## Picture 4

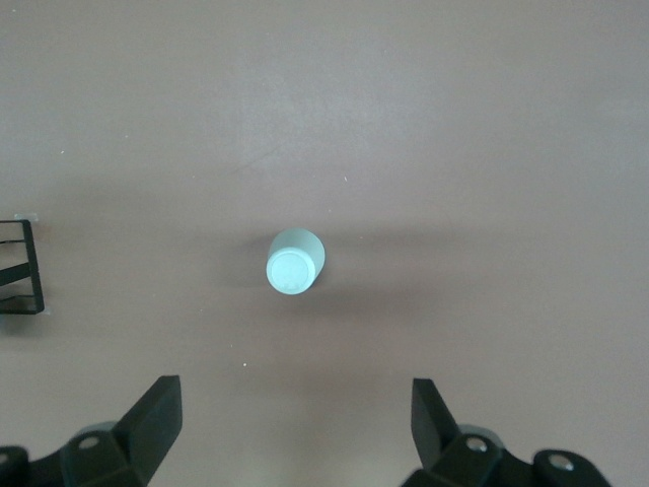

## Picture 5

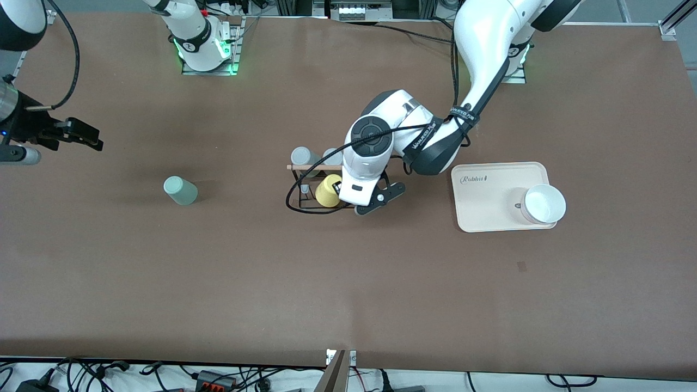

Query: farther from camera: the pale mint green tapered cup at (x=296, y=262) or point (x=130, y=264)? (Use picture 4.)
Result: Point (x=130, y=264).
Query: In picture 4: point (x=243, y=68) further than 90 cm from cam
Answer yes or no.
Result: No.
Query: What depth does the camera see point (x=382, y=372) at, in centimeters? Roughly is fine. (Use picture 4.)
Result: 56 cm.
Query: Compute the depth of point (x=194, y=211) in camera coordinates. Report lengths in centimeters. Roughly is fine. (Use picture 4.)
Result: 52 cm.
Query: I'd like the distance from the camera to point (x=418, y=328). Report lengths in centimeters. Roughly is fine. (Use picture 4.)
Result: 55 cm.
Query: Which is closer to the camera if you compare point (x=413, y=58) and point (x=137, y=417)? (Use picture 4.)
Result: Point (x=137, y=417).
